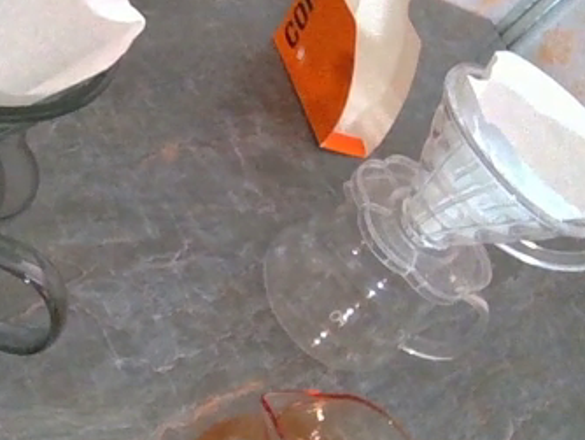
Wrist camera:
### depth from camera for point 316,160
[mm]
561

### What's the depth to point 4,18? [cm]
18.0

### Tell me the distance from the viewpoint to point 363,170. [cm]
39.8

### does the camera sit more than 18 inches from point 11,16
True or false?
false

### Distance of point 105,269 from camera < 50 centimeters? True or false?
true

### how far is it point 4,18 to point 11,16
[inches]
0.1

